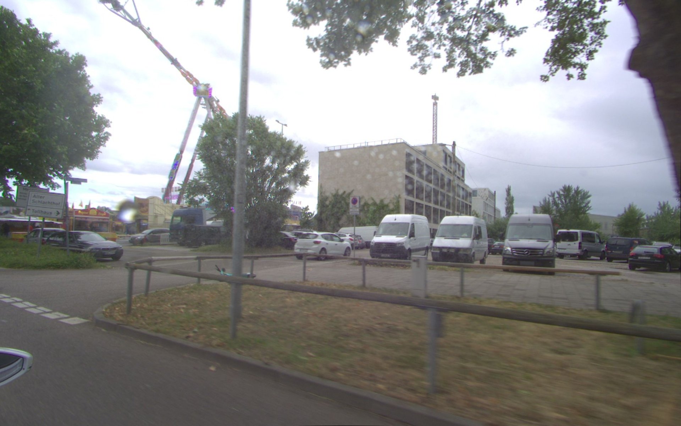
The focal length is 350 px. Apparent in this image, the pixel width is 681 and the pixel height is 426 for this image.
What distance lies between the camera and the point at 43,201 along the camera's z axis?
1407 cm

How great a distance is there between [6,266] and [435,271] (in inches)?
647

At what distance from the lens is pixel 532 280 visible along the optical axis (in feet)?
38.3

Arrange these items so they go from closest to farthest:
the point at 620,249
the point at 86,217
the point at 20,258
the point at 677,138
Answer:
the point at 677,138 → the point at 20,258 → the point at 620,249 → the point at 86,217

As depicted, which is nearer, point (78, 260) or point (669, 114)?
point (669, 114)

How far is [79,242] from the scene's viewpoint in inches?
672

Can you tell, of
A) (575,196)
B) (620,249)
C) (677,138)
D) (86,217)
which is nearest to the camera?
(677,138)

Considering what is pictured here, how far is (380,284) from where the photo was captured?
1018 cm

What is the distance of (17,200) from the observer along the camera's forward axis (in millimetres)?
15778

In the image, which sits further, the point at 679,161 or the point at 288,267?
the point at 288,267

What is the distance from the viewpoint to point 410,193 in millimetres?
52228

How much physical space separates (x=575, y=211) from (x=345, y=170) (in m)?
34.4

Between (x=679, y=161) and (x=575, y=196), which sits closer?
(x=679, y=161)

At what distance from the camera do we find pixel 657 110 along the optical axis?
13.7ft

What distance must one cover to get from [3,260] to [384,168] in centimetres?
4270

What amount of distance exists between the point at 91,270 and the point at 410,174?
44.2 meters

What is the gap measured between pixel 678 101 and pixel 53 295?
35.8 feet

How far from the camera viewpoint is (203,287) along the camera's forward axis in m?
8.73

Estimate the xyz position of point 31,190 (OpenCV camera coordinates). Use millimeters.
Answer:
(-14678, -1308, 16515)

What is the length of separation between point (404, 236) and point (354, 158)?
3672cm

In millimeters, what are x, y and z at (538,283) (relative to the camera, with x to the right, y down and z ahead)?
(6083, 1907, 10742)

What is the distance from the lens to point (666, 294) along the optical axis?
9.09m

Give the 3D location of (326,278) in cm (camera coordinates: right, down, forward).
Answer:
(-47, 182, 1112)
